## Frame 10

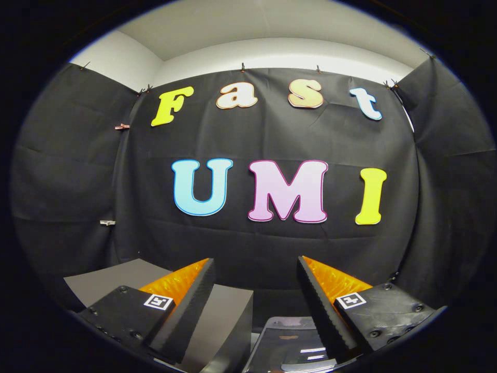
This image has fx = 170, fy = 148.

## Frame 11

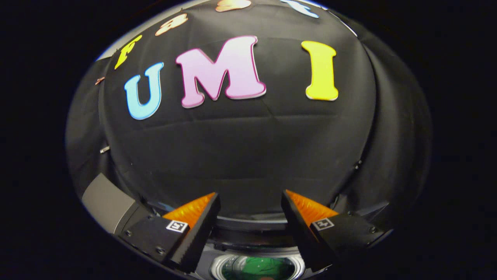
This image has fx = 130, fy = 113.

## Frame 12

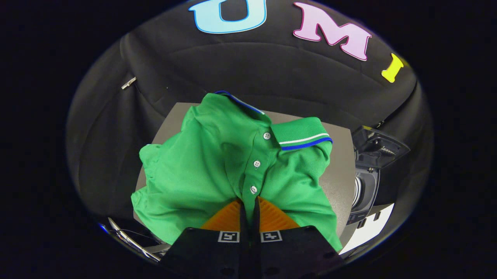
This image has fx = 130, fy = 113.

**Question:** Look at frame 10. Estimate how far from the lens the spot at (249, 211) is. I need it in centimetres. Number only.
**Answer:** 78.2

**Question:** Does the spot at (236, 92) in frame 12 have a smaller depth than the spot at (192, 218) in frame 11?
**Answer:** no

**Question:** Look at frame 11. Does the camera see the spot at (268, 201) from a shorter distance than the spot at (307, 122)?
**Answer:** no

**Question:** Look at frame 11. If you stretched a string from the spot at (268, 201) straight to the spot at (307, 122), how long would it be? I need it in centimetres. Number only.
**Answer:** 54.6

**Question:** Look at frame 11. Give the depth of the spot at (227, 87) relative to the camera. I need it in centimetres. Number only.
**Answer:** 46.6

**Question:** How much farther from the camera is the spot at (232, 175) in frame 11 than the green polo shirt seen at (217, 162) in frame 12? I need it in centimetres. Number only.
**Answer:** 49.2

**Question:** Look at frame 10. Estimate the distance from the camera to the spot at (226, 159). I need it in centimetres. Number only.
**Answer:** 82.9

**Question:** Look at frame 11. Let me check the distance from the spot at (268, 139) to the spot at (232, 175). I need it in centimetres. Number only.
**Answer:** 28.5

